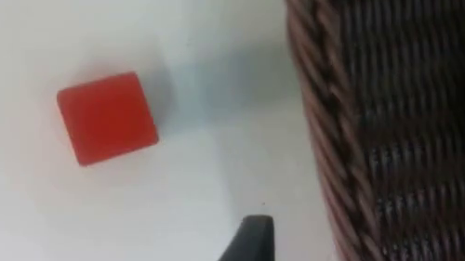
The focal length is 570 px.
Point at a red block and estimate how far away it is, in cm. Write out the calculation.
Location: (108, 120)
Opposite edges: (95, 81), (119, 154)
Apparent size = √((119 - 95)² + (154 - 81)²) = 77 px
Physical size ≈ 2.9 cm
Distance from the camera = focal length · physical size / apparent size = 570 · 2.9 / 77 = 21.5 cm
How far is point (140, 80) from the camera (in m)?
0.247
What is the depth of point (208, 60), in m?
0.256
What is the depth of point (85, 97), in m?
0.211
